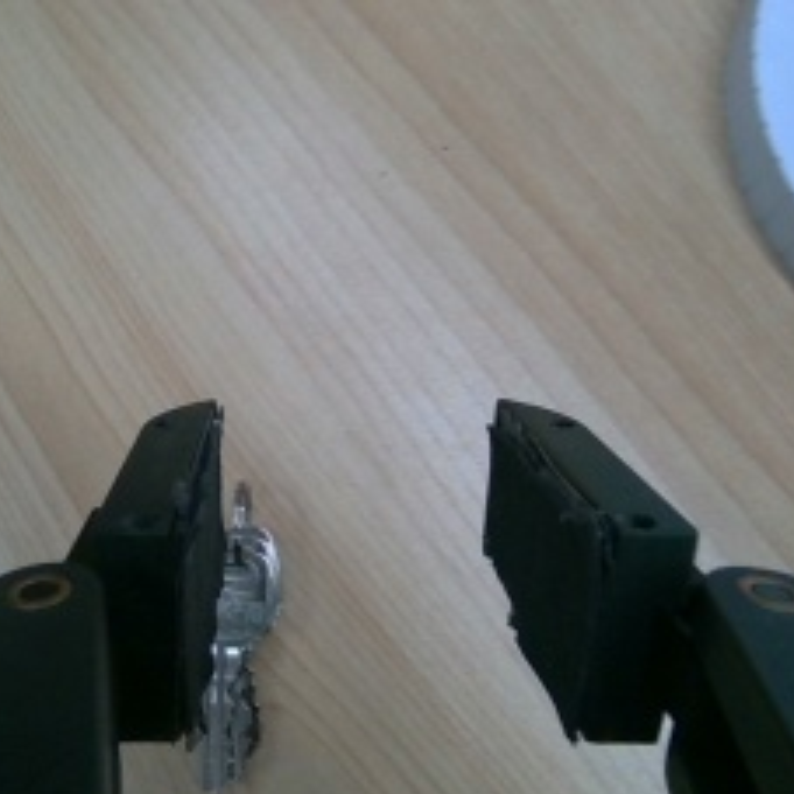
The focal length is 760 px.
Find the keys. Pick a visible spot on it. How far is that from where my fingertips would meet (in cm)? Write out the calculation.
Where the fingertips would meet: at (352, 463), depth: about 11.2 cm
Keys: at (239, 638), depth: about 17.4 cm
Forward = object depth - fingertip depth = 17.4 - 11.2 = 6.2 cm
Right of the fingertips: about -2.1 cm
Down from the fingertips: about 4.4 cm
Distance = sqrt(forward^2 + right^2 + down^2) = sqrt(6.2^2 + (-2.1)^2 + 4.4^2) = 7.9 cm
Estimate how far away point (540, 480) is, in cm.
8.4
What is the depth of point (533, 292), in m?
0.197
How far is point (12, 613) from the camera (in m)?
0.067
